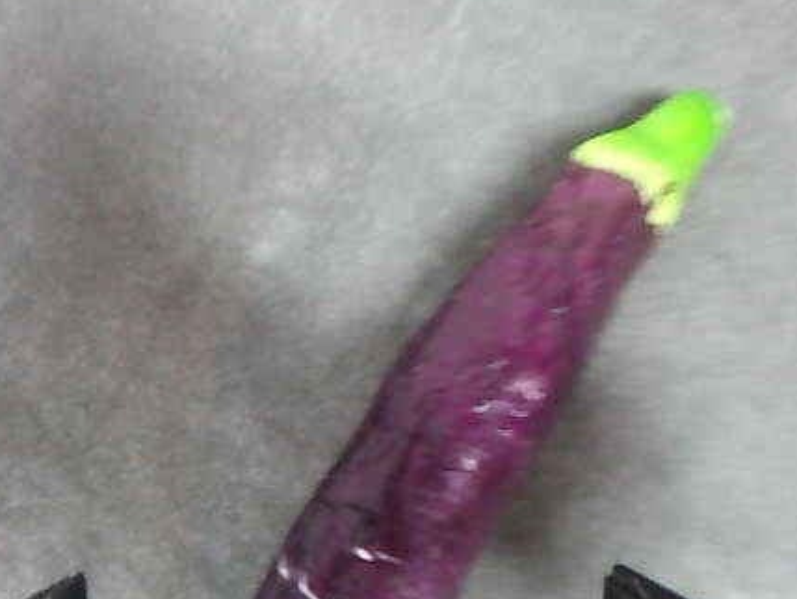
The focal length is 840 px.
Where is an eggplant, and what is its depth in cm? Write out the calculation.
Location: (439, 490)
Edges: (368, 411), (512, 487)
Size in pixels = √((512 - 368)² + (487 - 411)²) = 163 px
Real size ≈ 3.3 cm
Distance = focal length × real size / size in pixels = 840 × 3.3 / 163 = 17.0 cm
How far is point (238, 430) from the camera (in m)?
0.21
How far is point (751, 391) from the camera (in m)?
0.18
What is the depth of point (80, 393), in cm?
21.8
